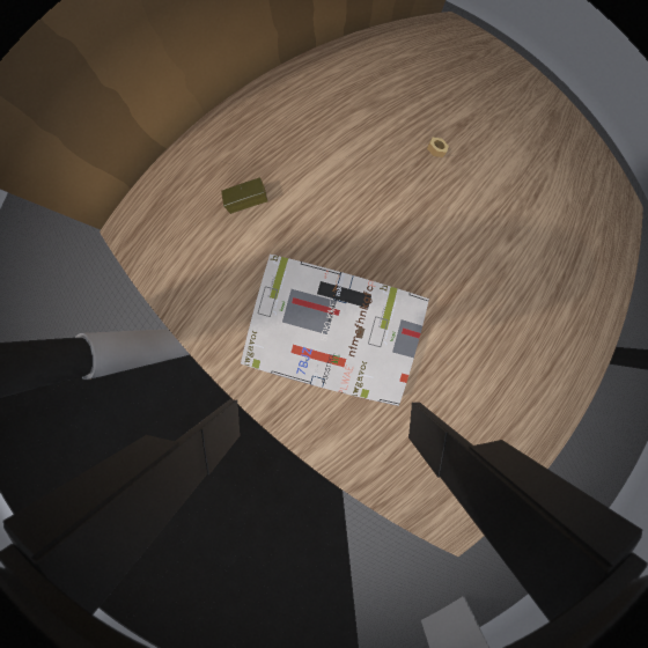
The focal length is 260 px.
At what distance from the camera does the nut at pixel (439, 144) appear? 13.6 in
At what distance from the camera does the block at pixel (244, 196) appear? 12.8 in
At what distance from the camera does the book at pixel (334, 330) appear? 12.7 in
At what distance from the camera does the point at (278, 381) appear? 14.1 in
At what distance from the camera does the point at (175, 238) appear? 14.1 in
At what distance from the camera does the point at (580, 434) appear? 48.5 in
